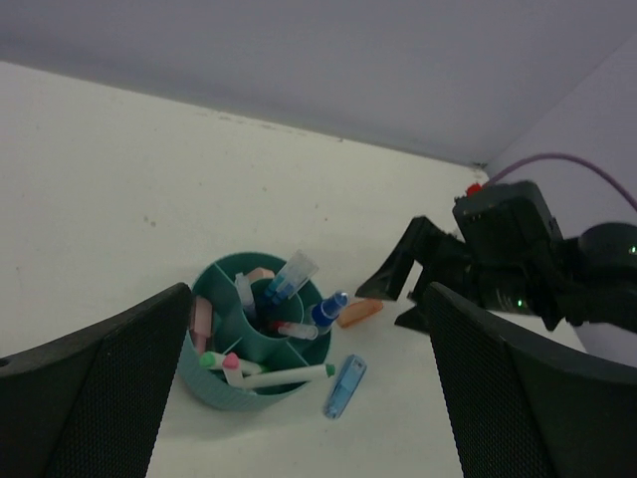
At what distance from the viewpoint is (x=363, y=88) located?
2.398 ft

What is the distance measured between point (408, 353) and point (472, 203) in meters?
0.299

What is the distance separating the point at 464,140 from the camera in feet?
3.063

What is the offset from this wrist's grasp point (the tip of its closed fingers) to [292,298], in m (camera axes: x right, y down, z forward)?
(-0.023, 0.030, 0.229)

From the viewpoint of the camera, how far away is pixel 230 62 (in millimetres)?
624

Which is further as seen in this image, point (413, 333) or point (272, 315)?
point (413, 333)

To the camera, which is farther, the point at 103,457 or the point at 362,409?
the point at 362,409

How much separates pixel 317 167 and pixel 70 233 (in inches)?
15.57

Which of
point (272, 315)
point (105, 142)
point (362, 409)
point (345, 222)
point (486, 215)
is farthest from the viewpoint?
point (345, 222)

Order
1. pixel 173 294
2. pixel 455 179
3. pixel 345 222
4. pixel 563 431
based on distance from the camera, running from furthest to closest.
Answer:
pixel 455 179
pixel 345 222
pixel 173 294
pixel 563 431

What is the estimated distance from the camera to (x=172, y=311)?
12.8 cm

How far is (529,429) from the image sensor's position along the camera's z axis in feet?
0.238

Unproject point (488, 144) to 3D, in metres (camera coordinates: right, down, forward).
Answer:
(0.410, -0.243, 0.968)

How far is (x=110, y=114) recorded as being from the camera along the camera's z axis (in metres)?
0.543

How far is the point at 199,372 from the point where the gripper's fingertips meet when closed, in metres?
0.239

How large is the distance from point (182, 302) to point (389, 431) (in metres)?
0.421

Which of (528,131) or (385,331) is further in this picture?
(528,131)

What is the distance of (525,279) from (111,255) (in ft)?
1.396

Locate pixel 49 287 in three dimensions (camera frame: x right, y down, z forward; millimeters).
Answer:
(-278, 46, 388)

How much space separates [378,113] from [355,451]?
2.028ft

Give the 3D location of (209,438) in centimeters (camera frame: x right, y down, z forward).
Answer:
(-11.4, 19.5, 38.2)

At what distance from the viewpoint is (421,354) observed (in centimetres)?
56.8

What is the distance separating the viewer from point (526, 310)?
1.095ft

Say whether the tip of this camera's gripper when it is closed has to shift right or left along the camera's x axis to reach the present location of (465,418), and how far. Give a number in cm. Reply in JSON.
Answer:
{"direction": "right", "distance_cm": 4.6}

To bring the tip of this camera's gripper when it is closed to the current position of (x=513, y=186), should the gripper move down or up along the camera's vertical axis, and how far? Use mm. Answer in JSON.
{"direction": "up", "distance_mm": 70}

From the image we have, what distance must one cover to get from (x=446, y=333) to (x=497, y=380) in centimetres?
3.3

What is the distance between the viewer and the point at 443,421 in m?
0.520
